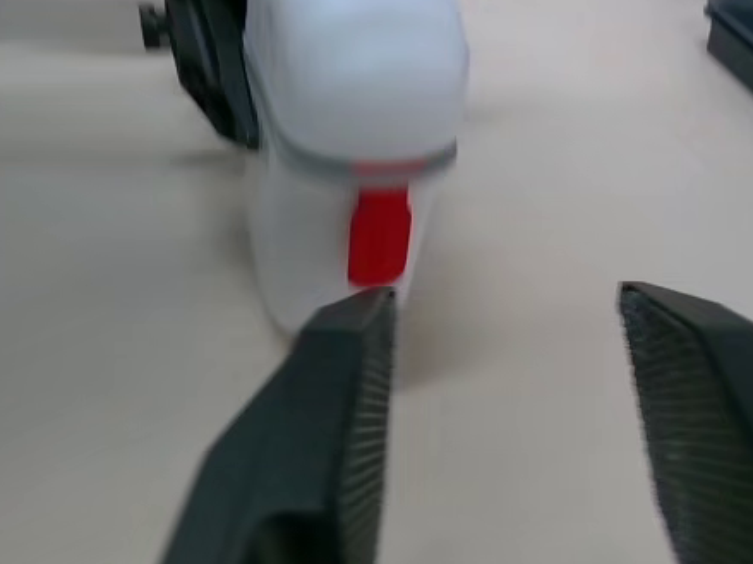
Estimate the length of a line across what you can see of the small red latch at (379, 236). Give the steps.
Physical size ≈ 1.5 cm
Opposite edges: (350, 236), (410, 236)
Apparent size = 410 - 350 = 60 px
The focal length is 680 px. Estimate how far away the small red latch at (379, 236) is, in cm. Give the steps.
Distance = focal length · physical size / apparent size = 680 · 1.5 / 60 = 17.0 cm
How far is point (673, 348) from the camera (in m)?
0.081
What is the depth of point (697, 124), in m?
0.353
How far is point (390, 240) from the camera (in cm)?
16.6
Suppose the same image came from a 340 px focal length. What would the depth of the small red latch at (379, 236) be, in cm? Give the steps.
Distance = focal length · physical size / apparent size = 340 · 1.5 / 60 = 8.5 cm
